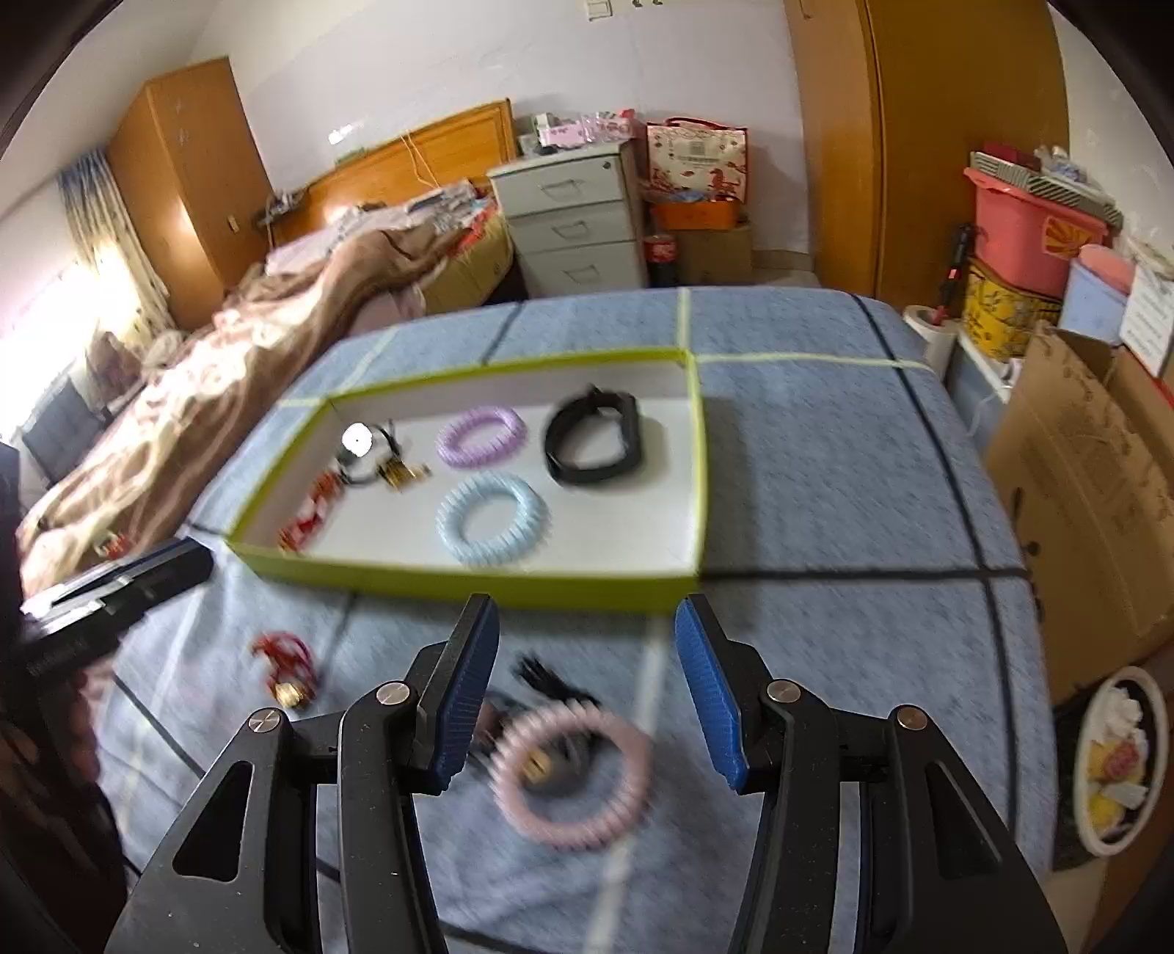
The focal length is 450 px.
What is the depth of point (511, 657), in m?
0.176
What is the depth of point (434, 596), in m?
0.193
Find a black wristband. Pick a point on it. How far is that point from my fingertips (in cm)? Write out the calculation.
Where the fingertips would meet: pixel (587, 617), depth ≈ 12.9 cm
Black wristband: pixel (593, 402), depth ≈ 25.6 cm
Forward = object depth - fingertip depth = 25.6 - 12.9 = 12.7 cm
Right of the fingertips ≈ 0.4 cm
Down from the fingertips ≈ -8.9 cm
Straight-line distance = √(forward² + right² + down²) = √(12.7² + 0.4² + (-8.9)²) = 15.5 cm
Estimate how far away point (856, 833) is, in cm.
9.8
